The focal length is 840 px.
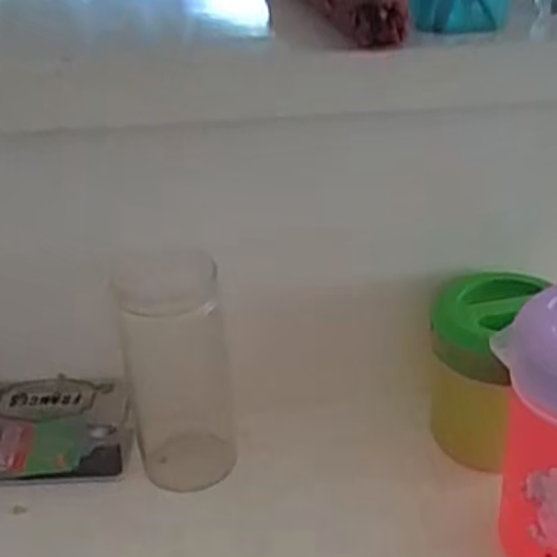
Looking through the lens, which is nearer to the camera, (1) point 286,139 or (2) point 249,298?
(1) point 286,139

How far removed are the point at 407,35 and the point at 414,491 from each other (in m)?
0.41

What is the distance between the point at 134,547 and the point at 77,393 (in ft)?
0.51

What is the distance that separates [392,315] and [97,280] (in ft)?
0.95

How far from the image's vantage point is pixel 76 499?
790 millimetres

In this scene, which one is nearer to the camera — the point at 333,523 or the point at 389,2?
the point at 389,2

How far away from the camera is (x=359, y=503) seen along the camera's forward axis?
0.78m

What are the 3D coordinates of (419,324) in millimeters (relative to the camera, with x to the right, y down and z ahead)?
(141, 46, 833)

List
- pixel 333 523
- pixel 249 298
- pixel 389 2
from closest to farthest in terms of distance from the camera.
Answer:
pixel 389 2 → pixel 333 523 → pixel 249 298

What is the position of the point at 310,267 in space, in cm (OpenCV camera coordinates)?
(3.4, -1.1, 87.3)

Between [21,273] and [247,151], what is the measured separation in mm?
260

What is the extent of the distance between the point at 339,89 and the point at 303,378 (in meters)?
0.32

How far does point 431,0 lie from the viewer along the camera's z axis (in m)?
0.71

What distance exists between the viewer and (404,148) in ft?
2.67

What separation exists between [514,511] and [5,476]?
0.47 m

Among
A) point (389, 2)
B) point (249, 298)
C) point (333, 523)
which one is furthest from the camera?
point (249, 298)

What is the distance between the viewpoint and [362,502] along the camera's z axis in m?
0.79

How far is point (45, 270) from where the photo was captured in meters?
0.85

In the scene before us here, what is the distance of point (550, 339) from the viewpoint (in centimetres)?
58.9

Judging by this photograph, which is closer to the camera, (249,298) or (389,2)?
(389,2)

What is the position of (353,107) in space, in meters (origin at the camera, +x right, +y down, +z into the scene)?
(0.065, -0.146, 0.736)

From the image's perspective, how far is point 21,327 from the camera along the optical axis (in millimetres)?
908

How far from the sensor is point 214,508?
0.78m
